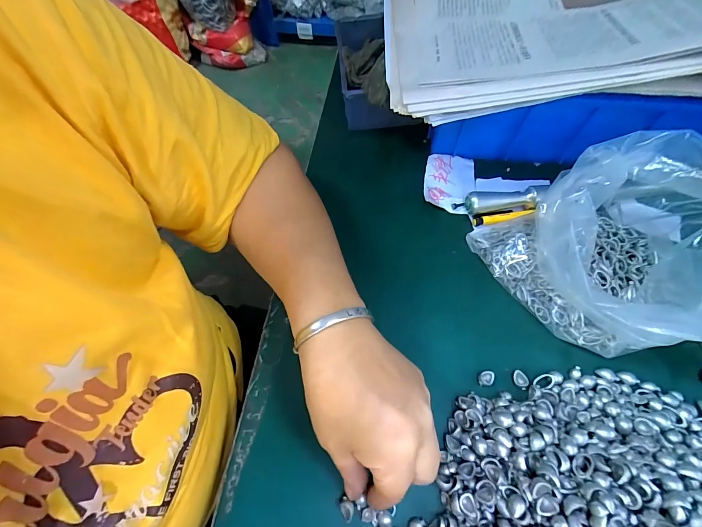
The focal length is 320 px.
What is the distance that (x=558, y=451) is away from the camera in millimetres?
204

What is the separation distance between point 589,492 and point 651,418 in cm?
8.4

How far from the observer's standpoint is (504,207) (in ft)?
1.018

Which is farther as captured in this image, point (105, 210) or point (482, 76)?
point (482, 76)

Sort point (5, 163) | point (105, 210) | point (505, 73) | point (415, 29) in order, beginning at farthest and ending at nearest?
1. point (415, 29)
2. point (505, 73)
3. point (105, 210)
4. point (5, 163)

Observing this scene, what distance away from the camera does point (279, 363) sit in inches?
10.31

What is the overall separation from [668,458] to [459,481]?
0.127 meters

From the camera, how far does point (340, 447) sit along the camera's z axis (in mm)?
184

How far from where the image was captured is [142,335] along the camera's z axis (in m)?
0.167

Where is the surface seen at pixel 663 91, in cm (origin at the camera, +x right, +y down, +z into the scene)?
(23.9, -13.1, 24.6)

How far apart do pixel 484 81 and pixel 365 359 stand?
0.230 metres

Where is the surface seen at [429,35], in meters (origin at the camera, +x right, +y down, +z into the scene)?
(0.071, -0.206, 0.291)

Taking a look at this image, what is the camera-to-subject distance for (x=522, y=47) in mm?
268

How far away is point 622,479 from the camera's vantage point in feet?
0.617

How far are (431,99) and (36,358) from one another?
28.6 centimetres

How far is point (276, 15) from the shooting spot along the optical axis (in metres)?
1.963

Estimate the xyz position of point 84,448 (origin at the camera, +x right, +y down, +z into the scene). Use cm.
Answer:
(-13.4, 9.3, 16.2)

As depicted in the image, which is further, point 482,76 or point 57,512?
point 482,76

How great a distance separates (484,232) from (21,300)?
311 mm

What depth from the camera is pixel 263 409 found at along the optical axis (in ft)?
0.809

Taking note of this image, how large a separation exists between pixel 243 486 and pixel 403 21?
16.10 inches

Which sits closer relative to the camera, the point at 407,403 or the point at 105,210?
the point at 105,210

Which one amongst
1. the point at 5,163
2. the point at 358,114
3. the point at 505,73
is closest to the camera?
the point at 5,163
